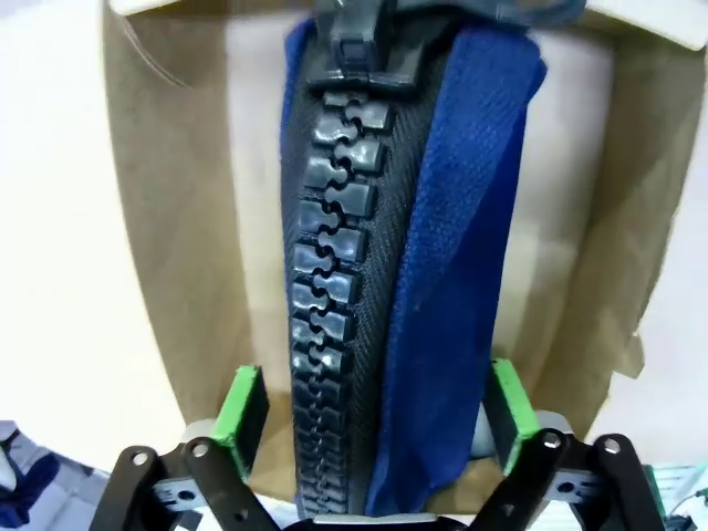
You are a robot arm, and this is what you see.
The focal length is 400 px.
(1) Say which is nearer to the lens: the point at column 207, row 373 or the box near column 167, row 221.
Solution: The box near column 167, row 221.
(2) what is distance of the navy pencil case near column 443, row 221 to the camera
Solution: 8.2 cm.
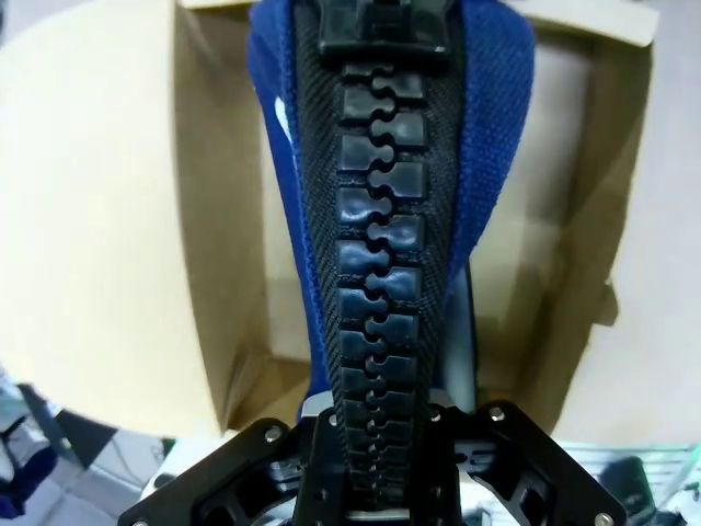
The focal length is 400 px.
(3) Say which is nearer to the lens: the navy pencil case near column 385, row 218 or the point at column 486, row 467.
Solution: The navy pencil case near column 385, row 218.
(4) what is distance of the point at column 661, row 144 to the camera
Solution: 17.4 cm.
